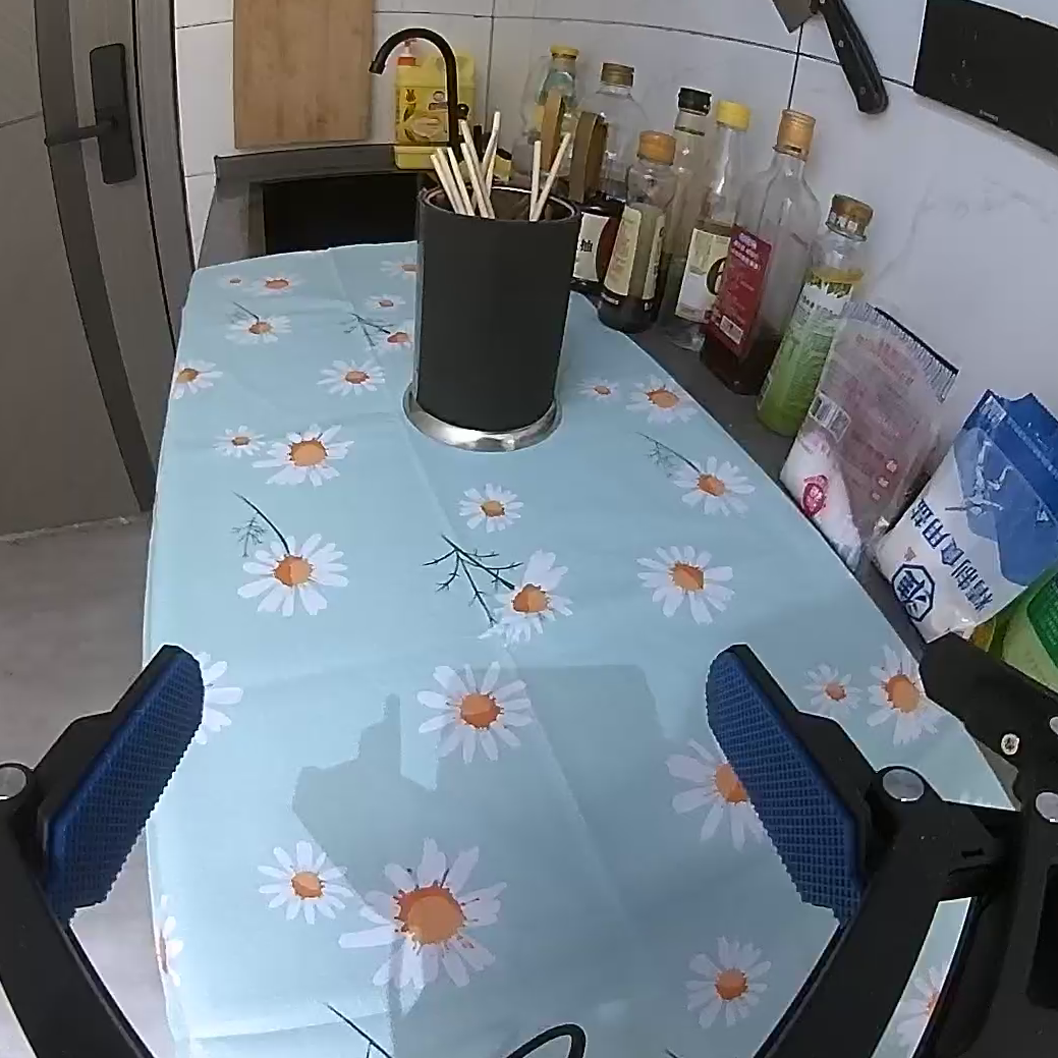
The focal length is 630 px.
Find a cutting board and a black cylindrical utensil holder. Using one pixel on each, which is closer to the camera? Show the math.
Cutting board: pixel (302, 16), depth ~ 86.5 cm
Black cylindrical utensil holder: pixel (495, 279), depth ~ 36.4 cm
Comparison: 36.4 < 86.5
Closer to the camera: black cylindrical utensil holder
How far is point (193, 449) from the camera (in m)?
0.424
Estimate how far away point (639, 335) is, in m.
0.592
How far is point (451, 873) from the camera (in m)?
0.223
